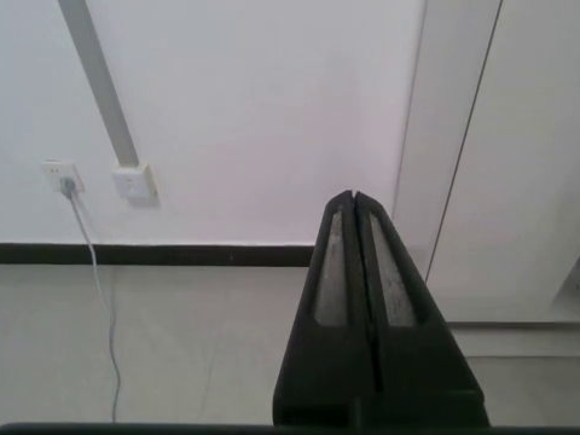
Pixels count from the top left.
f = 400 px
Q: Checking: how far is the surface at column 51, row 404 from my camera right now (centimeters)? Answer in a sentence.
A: In camera coordinates, the surface at column 51, row 404 has a depth of 72.1 cm.
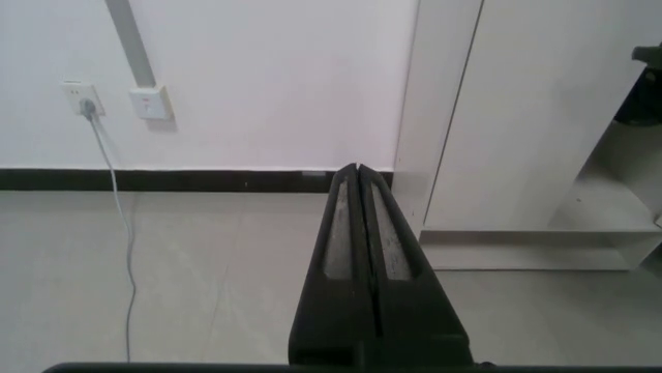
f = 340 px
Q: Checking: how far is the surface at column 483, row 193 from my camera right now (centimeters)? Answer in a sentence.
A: In camera coordinates, the surface at column 483, row 193 has a depth of 53.2 cm.
